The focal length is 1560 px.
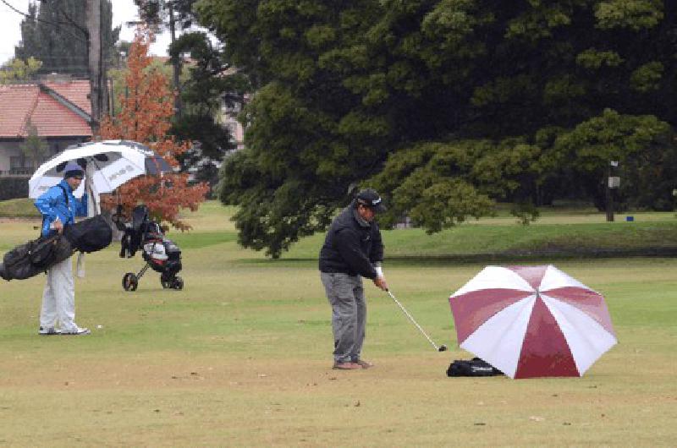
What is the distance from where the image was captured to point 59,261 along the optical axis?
68.8 feet

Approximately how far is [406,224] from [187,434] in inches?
2088

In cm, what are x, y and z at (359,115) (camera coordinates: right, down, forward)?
(58, -302, 4334)

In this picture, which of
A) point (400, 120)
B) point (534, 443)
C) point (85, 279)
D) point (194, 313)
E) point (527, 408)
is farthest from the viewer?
point (400, 120)

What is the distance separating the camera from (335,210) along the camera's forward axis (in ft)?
155

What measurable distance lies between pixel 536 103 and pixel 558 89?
228 centimetres

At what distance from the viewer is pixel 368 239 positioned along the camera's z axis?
632 inches

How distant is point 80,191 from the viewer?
23.7 metres

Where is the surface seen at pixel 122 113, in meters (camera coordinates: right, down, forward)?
(-8.20, -4.19, 59.22)

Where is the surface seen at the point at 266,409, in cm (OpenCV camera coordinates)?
(-57, 149, 1251)

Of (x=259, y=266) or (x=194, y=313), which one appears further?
(x=259, y=266)

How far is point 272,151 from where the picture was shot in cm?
4497

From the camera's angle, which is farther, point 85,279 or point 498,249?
point 498,249

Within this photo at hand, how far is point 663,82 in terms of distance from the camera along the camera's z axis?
42781mm

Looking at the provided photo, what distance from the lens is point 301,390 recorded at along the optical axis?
14.1 metres

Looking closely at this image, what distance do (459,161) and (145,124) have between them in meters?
20.3

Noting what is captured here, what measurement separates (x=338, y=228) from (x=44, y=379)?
3.34 metres

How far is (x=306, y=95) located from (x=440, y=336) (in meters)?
24.9

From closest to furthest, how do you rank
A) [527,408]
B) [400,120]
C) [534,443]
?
[534,443] < [527,408] < [400,120]

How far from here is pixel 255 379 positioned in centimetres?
1533

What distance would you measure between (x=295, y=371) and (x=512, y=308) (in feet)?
9.42

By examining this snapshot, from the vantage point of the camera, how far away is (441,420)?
11.6 m

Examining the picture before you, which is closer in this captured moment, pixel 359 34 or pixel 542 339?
pixel 542 339
